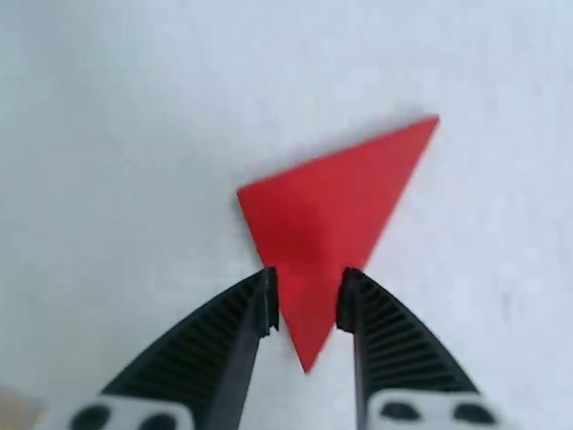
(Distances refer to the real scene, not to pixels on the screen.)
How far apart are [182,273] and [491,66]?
0.123m

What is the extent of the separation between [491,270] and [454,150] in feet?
0.140

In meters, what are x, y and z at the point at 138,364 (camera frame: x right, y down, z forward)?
(-0.031, 0.031, 0.089)

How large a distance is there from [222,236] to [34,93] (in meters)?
0.080

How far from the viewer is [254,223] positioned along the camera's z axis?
14.6 centimetres

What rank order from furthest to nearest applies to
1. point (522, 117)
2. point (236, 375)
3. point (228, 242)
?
1. point (228, 242)
2. point (522, 117)
3. point (236, 375)

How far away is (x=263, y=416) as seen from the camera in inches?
6.70

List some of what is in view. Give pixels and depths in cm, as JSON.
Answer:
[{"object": "red triangle", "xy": [318, 218], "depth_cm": 14.0}]

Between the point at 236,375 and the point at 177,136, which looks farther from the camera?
the point at 177,136

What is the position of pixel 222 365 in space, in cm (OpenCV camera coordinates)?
(-1.4, 3.2, 9.0)

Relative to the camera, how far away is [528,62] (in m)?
0.126

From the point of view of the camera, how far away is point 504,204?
0.138 m

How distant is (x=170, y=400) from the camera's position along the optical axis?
3.18 inches

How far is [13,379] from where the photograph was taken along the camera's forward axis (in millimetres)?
180

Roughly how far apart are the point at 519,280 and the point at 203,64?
0.414 ft

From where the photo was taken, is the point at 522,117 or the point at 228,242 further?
the point at 228,242

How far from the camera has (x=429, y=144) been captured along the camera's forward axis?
135 millimetres

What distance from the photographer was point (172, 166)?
0.146 metres
